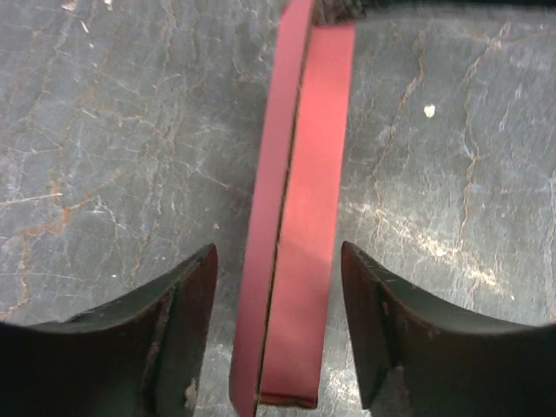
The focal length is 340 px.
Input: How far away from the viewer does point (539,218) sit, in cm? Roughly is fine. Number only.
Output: 18
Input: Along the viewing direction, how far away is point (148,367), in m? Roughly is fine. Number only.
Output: 0.08
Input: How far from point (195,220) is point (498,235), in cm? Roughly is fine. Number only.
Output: 16
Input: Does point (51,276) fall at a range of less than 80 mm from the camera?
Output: nope
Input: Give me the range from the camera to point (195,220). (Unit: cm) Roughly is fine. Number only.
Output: 19
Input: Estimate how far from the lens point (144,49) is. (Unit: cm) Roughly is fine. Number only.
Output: 20
